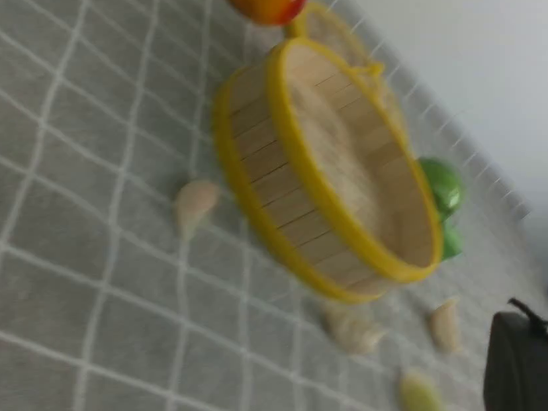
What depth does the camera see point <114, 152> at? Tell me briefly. Roughly 0.360 m.
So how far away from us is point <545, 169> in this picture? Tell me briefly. About 1.018 m from the camera.
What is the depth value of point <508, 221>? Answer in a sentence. That's 1.105 m.
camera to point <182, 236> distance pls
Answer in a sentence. It's 0.377 m away.
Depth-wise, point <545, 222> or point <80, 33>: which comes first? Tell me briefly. Should be point <80, 33>.
